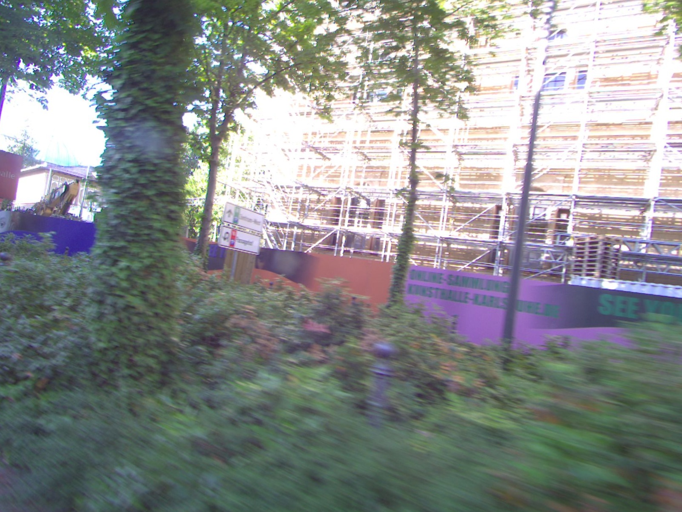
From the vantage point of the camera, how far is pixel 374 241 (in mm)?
23388

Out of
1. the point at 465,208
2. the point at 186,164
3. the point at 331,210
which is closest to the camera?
the point at 186,164

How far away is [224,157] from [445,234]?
41.2ft

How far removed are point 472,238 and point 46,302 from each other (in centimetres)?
1700

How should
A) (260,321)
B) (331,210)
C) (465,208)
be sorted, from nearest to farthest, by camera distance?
(260,321)
(465,208)
(331,210)

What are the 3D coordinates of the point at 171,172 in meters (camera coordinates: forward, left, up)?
(3.57, 1.44, 0.68)

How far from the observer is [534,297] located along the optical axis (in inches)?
326

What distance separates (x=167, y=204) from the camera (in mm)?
3475

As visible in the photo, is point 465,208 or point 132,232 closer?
point 132,232

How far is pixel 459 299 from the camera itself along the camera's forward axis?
8998 mm

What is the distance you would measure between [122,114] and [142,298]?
1.47m

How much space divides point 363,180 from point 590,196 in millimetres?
9987

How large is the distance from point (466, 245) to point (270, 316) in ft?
53.0

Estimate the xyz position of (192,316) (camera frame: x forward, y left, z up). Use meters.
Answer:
(5.11, 1.83, -0.72)

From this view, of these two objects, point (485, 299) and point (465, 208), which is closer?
point (485, 299)

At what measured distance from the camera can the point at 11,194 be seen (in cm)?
1340

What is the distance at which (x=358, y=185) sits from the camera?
24265 mm

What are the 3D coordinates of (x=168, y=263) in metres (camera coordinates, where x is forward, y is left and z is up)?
(3.40, 1.40, -0.06)

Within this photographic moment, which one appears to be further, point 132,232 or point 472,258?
point 472,258

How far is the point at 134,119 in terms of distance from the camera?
11.3ft

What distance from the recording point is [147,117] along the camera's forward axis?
3460 mm

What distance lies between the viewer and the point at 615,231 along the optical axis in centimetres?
1798

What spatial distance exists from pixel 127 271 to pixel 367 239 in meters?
20.0
